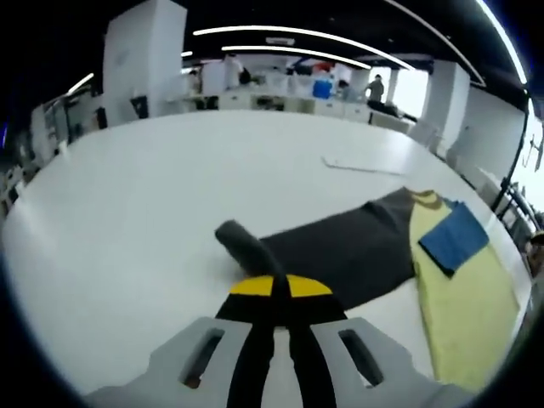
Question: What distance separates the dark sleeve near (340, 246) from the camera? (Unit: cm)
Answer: Looks like 20.3 centimeters.

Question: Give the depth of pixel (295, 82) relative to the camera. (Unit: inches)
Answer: The camera is 75.6 inches from pixel (295, 82).

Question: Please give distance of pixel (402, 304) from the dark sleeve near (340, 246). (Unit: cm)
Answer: approx 10.8 centimeters

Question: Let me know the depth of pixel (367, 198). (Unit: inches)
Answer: Looks like 11.6 inches.

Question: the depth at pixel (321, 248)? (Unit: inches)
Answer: I'd say 7.9 inches.

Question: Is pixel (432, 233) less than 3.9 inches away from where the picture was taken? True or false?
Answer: False.

